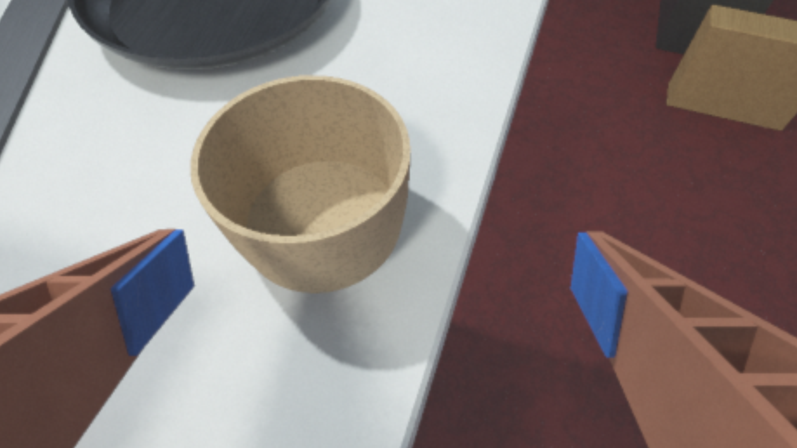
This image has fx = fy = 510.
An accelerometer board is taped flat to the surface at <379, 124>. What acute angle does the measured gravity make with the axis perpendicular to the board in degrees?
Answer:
87
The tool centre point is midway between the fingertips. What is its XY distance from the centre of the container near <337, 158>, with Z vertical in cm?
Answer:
6
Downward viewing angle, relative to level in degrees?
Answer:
58
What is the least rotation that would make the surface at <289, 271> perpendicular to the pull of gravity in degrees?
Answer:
84
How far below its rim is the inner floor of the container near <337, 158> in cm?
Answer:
4
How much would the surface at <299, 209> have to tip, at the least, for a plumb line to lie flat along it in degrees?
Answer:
90
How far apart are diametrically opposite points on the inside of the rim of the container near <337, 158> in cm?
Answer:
7
